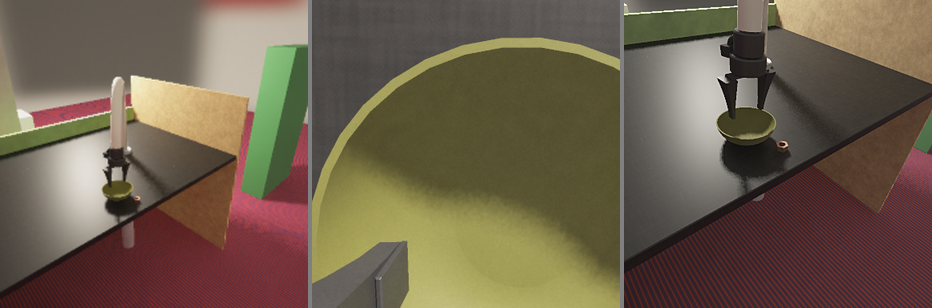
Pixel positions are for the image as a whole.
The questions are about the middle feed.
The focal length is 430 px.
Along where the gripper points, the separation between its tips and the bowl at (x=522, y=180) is 6.0 cm.
